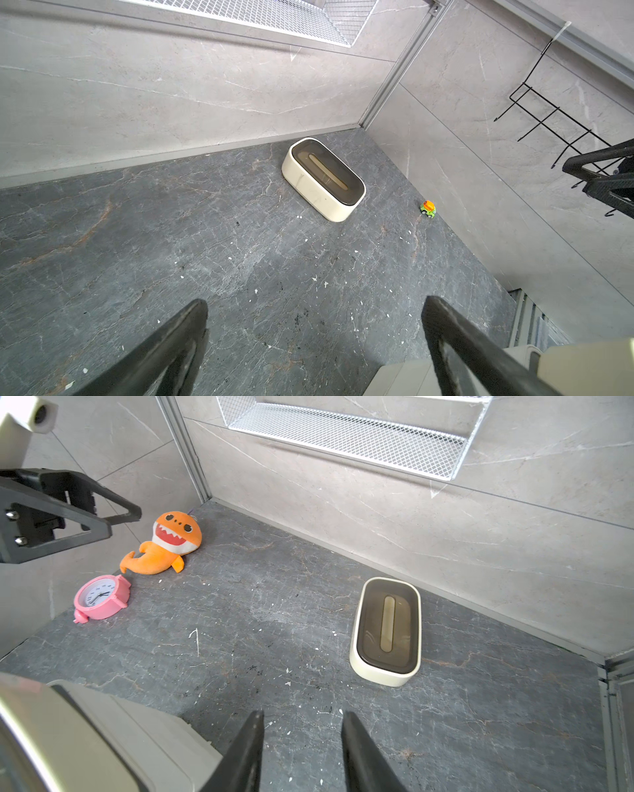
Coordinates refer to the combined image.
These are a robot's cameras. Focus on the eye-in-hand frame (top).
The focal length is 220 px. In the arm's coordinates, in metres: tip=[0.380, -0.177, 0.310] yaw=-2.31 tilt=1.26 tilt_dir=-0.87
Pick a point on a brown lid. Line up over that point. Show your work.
Brown lid: pixel (324, 178)
Spot straight below the gripper: (233, 382)
Offset right in the image: about 0.107 m
Offset up in the image: about 0.332 m
Image right, in the arm's axes = (cos(yaw), sin(yaw)) = (cos(-2.31), sin(-2.31)) = (-0.674, -0.739)
Image up, in the arm's axes = (-sin(yaw), cos(yaw)) = (0.739, -0.674)
Move = offset right * image right + offset up * image up = 0.107 * (-0.674, -0.739) + 0.332 * (0.739, -0.674) = (0.173, -0.303) m
Goal = tip + move = (0.380, -0.177) + (0.173, -0.303) = (0.553, -0.480) m
Length of the move = sqrt(0.173^2 + (-0.303)^2) = 0.349 m
Lined up before moving (within 0.02 m)? 0.349 >= 0.02, so no
